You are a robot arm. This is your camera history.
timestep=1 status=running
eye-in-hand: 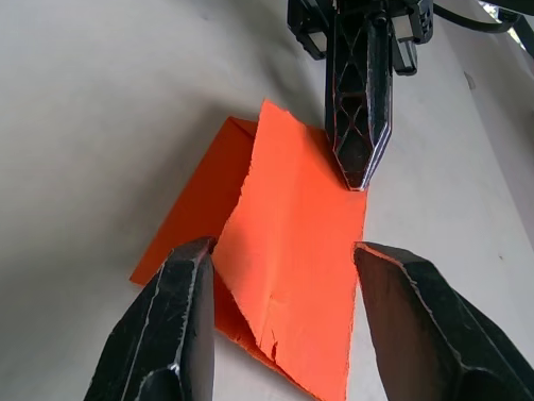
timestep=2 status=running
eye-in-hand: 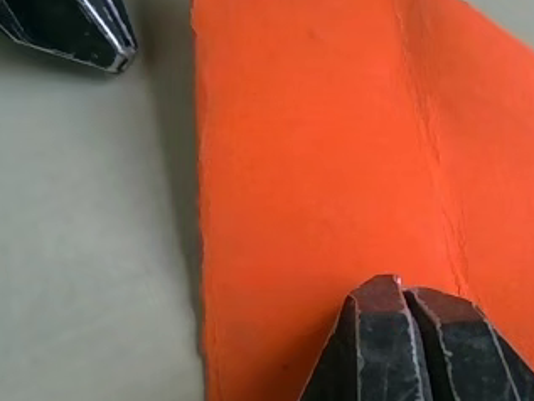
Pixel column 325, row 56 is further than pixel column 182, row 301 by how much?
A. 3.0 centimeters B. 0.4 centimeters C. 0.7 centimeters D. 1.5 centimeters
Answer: A. 3.0 centimeters
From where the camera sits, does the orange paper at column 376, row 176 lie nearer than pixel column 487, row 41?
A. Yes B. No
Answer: A. Yes
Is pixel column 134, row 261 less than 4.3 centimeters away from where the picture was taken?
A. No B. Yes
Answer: A. No
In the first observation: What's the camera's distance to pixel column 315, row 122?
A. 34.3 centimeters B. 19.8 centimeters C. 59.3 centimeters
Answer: B. 19.8 centimeters
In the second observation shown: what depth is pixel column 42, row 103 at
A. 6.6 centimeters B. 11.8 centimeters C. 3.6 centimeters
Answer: B. 11.8 centimeters
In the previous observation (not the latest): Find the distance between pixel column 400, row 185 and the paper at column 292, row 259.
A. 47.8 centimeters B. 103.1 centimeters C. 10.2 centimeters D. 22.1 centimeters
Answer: C. 10.2 centimeters
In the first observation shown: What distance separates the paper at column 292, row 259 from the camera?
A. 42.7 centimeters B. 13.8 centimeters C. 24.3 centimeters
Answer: B. 13.8 centimeters
